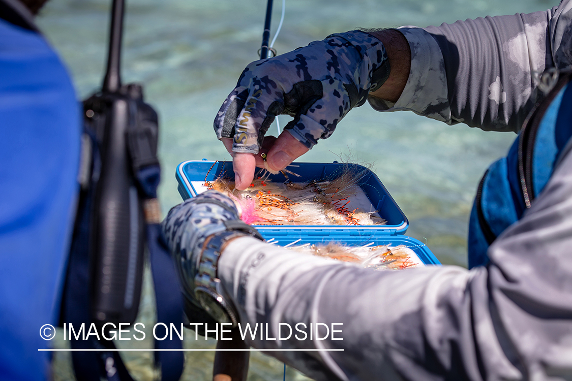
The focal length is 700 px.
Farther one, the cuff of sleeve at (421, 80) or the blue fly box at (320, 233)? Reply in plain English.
Looks like the cuff of sleeve.

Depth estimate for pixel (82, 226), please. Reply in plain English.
14.0 in, roughly.

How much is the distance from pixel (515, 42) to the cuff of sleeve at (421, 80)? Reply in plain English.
It comes to 3.3 in.

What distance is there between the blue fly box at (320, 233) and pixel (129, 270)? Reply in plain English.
~7.8 in

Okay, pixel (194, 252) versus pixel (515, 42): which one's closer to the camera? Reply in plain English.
Pixel (194, 252) is closer to the camera.

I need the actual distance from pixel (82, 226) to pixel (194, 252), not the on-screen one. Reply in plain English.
About 3.0 in.

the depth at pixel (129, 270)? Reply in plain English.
13.8 in from the camera.

